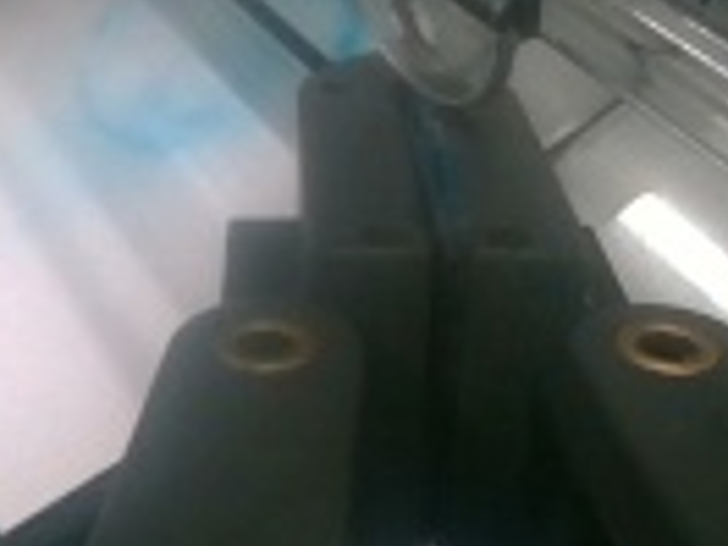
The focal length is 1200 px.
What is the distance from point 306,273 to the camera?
0.082 m

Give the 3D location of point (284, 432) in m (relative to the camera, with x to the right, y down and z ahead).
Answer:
(-0.004, 0.008, 0.066)

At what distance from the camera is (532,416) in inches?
3.07

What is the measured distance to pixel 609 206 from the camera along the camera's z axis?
0.510 feet

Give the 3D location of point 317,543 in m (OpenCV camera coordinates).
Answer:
(-0.002, 0.013, 0.059)

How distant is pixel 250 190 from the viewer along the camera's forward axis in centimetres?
17.2

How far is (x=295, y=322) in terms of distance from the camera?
0.075 meters

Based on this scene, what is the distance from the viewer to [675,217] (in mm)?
148

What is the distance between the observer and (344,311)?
0.265 ft

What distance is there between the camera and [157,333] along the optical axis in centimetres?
16.2

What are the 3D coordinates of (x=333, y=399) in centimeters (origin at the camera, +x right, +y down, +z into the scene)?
(-0.2, 0.7, 6.8)

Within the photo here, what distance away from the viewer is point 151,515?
0.060 meters

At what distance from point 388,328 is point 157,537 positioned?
26 millimetres
